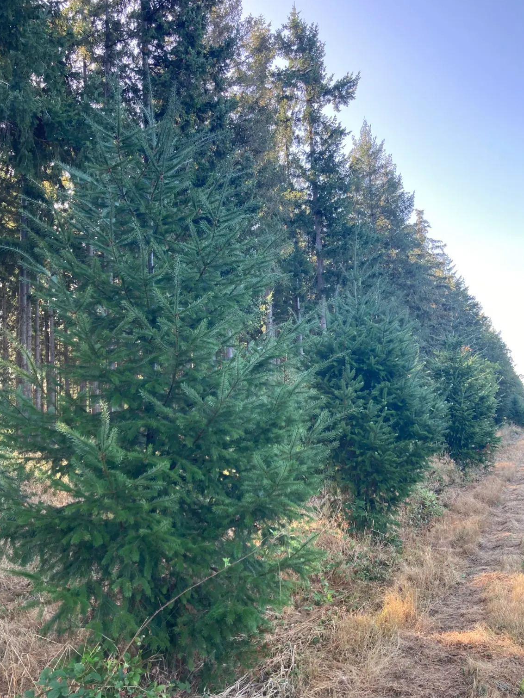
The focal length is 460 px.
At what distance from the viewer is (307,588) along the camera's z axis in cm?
546

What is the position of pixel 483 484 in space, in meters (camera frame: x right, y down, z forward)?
(6.58, 4.01, 13.58)

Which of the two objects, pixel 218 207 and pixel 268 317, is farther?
pixel 268 317

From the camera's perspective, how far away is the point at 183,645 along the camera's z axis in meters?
3.39

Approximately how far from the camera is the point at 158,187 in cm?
403

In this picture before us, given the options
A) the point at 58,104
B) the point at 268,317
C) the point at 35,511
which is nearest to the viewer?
the point at 35,511

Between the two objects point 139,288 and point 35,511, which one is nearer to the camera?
point 35,511

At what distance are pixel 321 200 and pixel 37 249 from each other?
18.9 meters

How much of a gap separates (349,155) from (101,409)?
1073 inches

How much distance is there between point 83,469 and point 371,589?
184 inches

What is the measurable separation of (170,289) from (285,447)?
159cm

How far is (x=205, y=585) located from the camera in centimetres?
343

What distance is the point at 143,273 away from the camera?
11.0 feet

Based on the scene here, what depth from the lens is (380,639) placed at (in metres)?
4.60

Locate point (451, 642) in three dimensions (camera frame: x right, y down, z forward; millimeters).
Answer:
(1917, 2979, 4616)

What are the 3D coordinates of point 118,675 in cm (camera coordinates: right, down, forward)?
(-93, 212, 297)

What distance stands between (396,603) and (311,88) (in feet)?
72.8

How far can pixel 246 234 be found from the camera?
572 inches

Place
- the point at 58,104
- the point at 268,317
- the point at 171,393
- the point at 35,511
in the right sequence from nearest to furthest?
the point at 35,511
the point at 171,393
the point at 58,104
the point at 268,317

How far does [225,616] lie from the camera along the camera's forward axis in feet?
10.5

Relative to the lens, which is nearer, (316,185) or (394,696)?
(394,696)

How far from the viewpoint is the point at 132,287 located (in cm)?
370

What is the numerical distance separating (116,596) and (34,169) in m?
11.1
